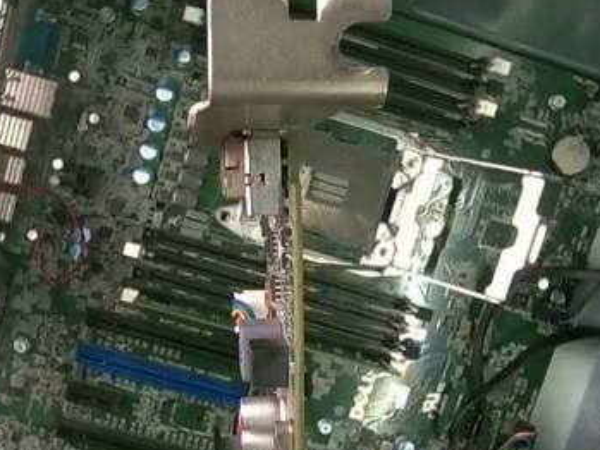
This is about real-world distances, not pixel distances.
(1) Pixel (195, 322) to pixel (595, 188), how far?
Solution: About 21.8 cm apart.
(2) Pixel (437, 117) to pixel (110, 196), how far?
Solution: About 16.7 cm apart.
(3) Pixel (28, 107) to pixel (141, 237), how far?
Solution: About 7.9 cm apart.
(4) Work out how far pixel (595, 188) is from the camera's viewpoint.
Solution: It's 36.9 cm away.
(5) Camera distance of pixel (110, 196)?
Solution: It's about 33.4 cm away.
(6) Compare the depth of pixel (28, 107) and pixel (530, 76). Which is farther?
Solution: I'd go with pixel (530, 76).
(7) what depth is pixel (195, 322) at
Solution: It's 34.2 cm away.
